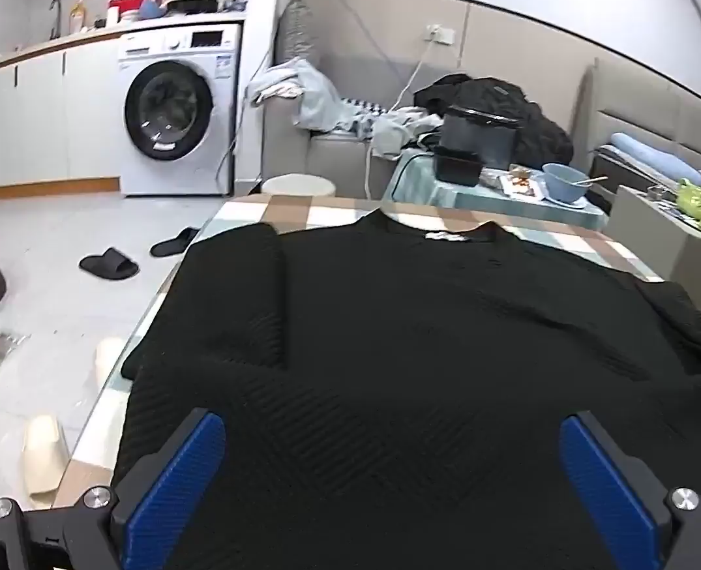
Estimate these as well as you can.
What depth would a depth sensor at the camera report for the point at 210,314? In cm, please. Tell me briefly.
The depth is 33.3cm.
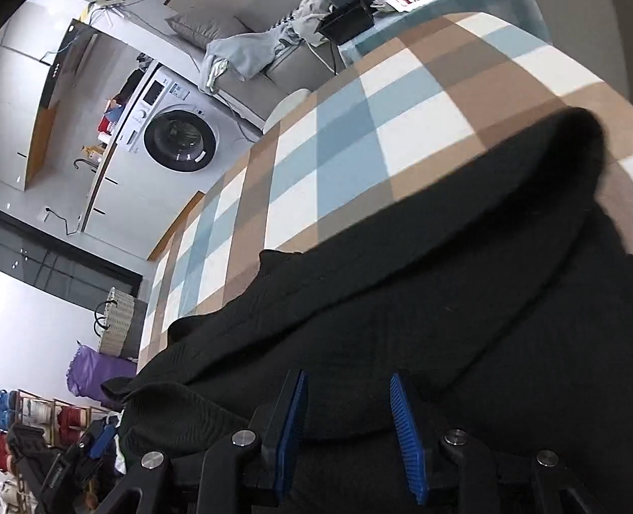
What depth would a depth sensor at the camera report for the point at 244,376? In cm, please. Tell me briefly.
The depth is 18.0cm.
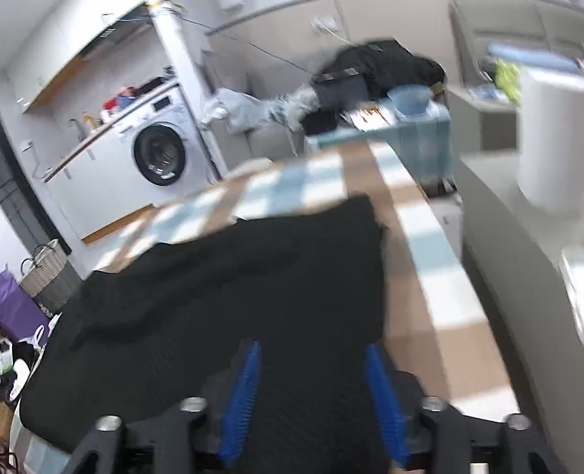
What depth would a depth sensor at the camera report for the point at 208,394? In cm, please. Tell me briefly.
The depth is 7.9cm.
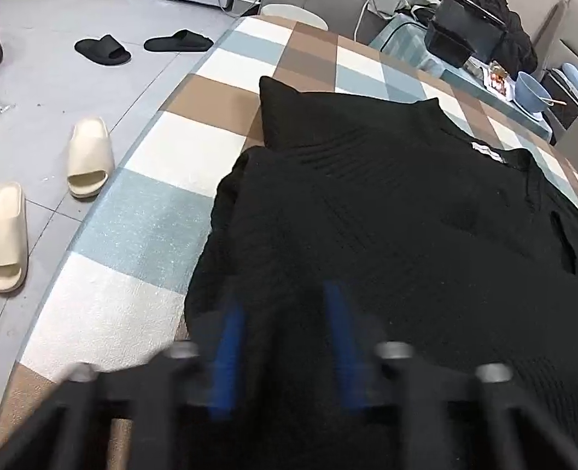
What depth would a depth sensor at the camera report for the point at 103,345? In cm, please. Tell me briefly.
The depth is 13.1cm.
